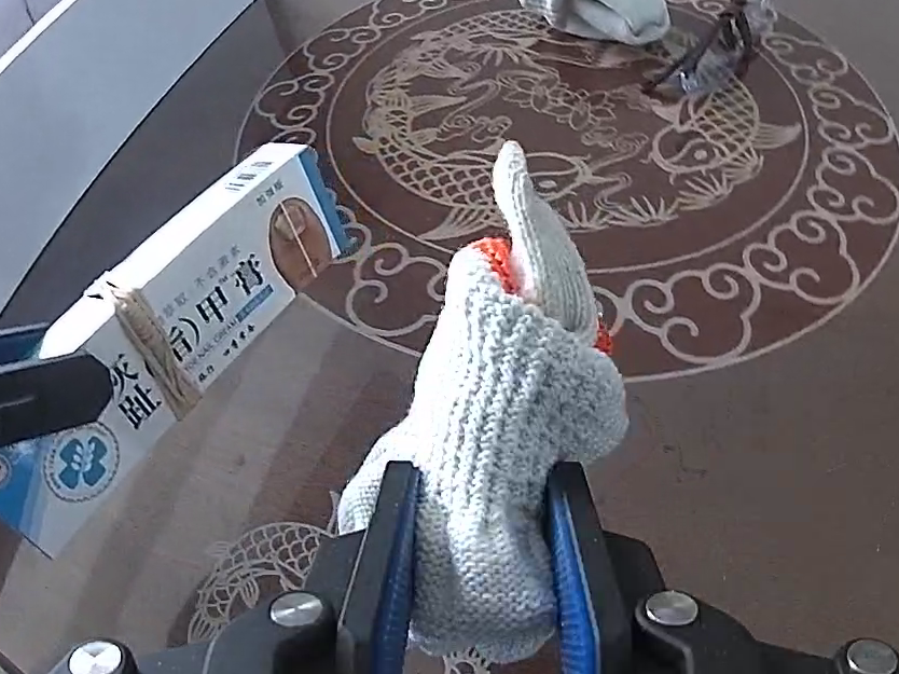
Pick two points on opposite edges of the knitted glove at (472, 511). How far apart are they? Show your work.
True span ~ 7.4 cm
Edges: (411, 643), (585, 268)
Apparent span = sqrt((585 - 411)**2 + (643 - 268)**2) = 413 px
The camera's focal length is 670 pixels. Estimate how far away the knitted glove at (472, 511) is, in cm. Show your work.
Distance from the camera = focal length * true span / apparent span = 670 * 7.4 / 413 = 12.0 cm
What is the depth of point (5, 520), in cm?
13.4
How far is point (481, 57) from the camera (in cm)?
36.9
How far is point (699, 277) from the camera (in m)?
0.26
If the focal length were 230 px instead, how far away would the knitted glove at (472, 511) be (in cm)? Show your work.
Distance from the camera = focal length * true span / apparent span = 230 * 7.4 / 413 = 4.1 cm
